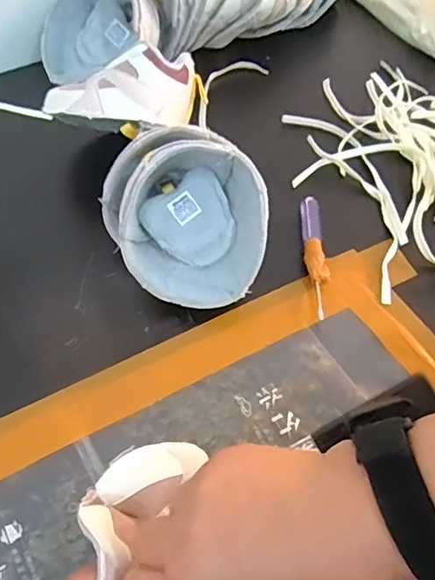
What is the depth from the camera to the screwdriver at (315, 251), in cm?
42.6
